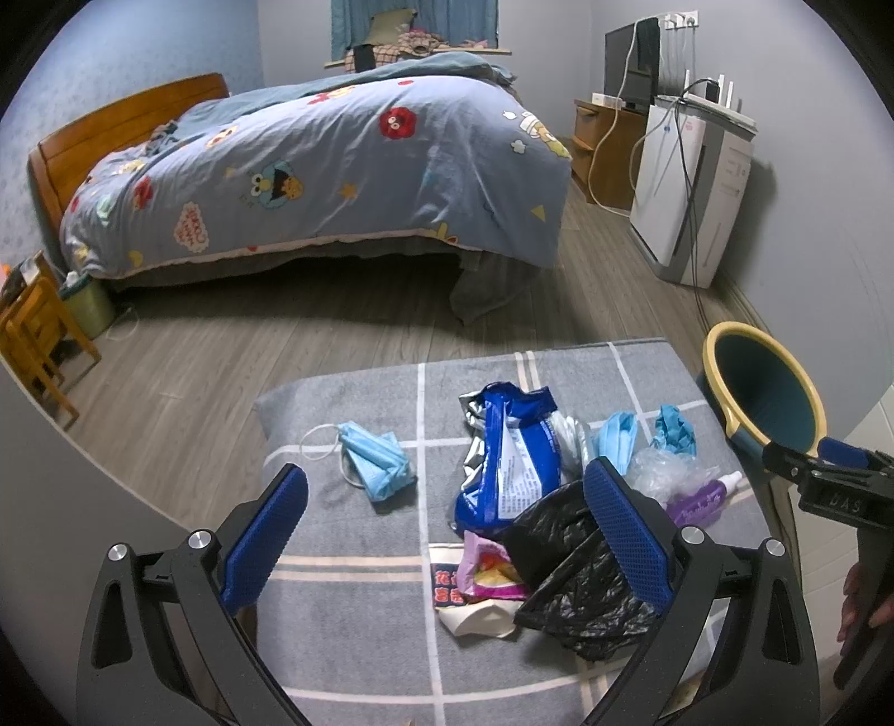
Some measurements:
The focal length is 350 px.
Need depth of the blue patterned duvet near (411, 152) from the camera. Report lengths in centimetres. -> 58.3 cm or so.
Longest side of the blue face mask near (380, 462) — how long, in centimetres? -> About 6.8 cm, I think.
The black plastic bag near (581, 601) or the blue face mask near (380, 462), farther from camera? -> The farther one is the blue face mask.
